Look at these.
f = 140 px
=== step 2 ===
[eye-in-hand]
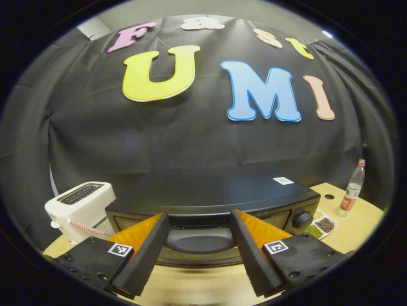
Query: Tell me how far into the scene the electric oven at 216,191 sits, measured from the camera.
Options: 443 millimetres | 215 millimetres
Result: 215 millimetres
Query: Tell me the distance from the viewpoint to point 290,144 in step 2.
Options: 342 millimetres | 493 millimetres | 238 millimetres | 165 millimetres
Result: 493 millimetres
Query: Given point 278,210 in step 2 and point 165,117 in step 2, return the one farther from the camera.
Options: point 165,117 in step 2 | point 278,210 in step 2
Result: point 165,117 in step 2
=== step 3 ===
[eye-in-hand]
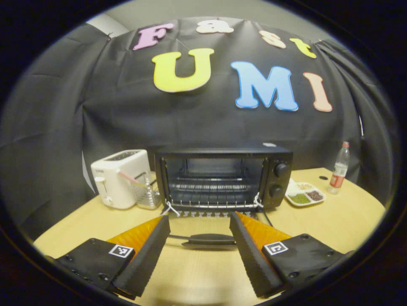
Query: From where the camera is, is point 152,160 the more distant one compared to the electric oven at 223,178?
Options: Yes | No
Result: Yes
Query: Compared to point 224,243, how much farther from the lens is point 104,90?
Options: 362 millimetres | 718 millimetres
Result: 362 millimetres
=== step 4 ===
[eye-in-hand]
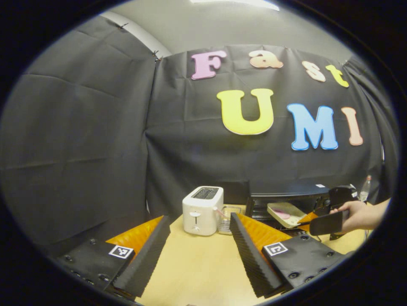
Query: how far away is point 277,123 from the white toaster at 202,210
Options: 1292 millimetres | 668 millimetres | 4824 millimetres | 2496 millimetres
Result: 668 millimetres
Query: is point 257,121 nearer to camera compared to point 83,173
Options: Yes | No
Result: No
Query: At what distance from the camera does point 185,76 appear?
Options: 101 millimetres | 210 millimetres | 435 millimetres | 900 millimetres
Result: 900 millimetres
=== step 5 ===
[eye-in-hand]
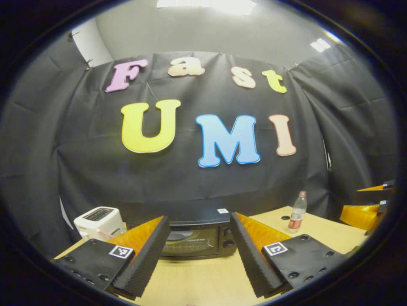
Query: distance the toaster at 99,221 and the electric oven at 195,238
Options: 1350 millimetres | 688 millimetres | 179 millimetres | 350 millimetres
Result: 350 millimetres
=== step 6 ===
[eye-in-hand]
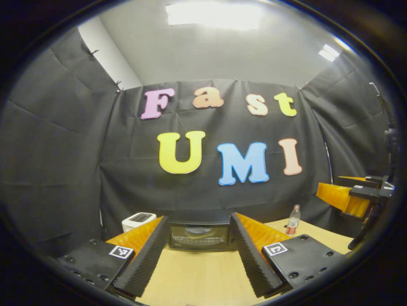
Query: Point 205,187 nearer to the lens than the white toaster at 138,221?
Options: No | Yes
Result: No
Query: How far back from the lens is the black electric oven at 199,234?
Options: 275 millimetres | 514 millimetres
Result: 514 millimetres
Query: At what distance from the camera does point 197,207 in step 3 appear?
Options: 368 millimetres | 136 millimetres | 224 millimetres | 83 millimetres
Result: 368 millimetres
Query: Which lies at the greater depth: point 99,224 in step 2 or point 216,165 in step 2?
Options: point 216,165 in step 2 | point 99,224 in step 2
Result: point 216,165 in step 2
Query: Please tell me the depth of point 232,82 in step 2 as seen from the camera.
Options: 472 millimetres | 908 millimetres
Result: 472 millimetres
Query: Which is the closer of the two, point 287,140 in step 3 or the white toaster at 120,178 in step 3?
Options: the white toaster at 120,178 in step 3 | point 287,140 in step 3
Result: the white toaster at 120,178 in step 3
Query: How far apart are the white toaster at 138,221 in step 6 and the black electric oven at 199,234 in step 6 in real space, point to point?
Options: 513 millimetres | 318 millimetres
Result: 318 millimetres
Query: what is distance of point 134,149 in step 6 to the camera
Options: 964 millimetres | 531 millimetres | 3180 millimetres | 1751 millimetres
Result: 964 millimetres
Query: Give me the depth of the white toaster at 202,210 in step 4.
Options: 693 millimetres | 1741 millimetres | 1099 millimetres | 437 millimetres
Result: 437 millimetres
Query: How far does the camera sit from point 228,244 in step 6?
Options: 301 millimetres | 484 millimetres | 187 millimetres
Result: 484 millimetres
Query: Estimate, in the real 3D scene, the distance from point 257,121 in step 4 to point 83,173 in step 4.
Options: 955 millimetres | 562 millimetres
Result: 955 millimetres
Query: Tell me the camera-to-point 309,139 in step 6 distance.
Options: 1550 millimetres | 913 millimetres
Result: 913 millimetres
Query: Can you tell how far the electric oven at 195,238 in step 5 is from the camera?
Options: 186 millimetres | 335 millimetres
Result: 335 millimetres
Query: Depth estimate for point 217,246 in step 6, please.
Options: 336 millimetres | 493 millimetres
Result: 493 millimetres
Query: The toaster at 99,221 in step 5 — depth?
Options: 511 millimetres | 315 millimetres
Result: 315 millimetres
